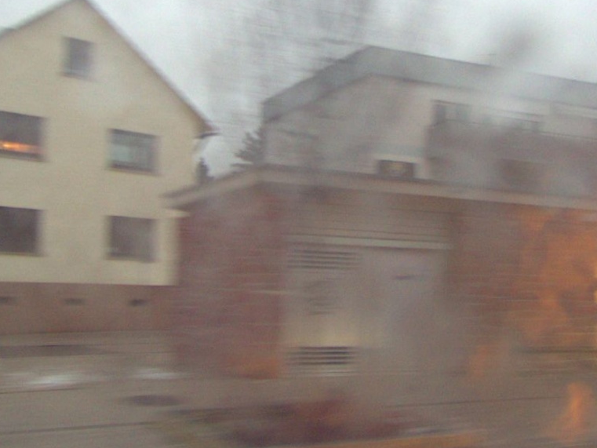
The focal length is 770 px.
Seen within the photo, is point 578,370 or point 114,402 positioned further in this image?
point 578,370

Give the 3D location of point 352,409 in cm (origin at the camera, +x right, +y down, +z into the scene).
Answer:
(51, 170, 733)

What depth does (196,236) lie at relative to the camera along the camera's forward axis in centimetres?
1366

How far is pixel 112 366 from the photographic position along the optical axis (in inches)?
447

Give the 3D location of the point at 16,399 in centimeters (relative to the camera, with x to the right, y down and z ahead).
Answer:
(-312, 186, 826)

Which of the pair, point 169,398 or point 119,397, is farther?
point 119,397

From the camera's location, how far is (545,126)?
34.6 m

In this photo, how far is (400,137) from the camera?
31.3 m

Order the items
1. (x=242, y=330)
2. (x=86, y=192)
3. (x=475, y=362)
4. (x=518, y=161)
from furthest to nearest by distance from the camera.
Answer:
(x=518, y=161), (x=86, y=192), (x=475, y=362), (x=242, y=330)

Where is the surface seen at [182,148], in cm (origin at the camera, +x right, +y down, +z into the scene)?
(-393, -241, 2601)

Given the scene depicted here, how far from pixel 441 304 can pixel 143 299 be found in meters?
13.9

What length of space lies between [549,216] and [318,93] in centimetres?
726

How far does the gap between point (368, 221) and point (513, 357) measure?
3.27m

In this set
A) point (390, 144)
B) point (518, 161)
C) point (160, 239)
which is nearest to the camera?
point (160, 239)

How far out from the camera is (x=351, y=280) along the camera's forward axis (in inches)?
480

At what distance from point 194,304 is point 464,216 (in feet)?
15.9

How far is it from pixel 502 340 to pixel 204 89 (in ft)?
23.6

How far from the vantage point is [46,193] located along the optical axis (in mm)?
22867

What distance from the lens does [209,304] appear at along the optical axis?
42.4 ft

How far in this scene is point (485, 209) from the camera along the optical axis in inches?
518

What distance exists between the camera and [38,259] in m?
22.5

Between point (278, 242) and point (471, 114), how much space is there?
913 inches

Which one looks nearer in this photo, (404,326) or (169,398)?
(169,398)
